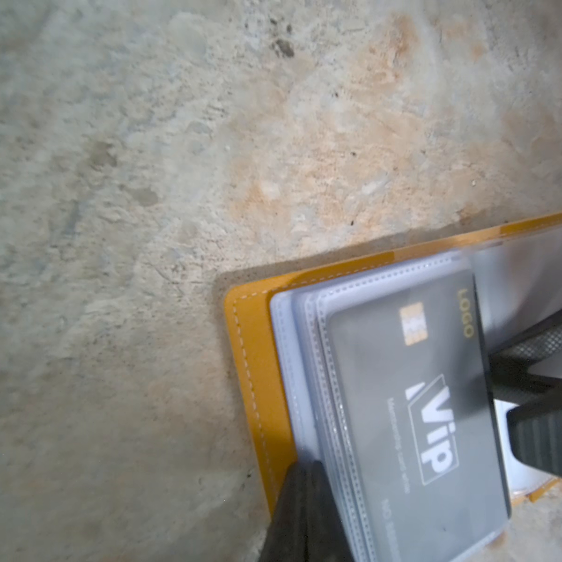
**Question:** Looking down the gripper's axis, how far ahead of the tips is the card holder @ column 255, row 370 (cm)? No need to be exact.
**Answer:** 1 centimeter.

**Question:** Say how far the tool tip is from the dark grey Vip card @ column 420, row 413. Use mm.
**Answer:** 41 millimeters.

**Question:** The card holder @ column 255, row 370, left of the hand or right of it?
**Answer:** Left.

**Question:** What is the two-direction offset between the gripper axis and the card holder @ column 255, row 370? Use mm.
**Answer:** You'd move 13 millimeters to the left and 30 millimeters up.

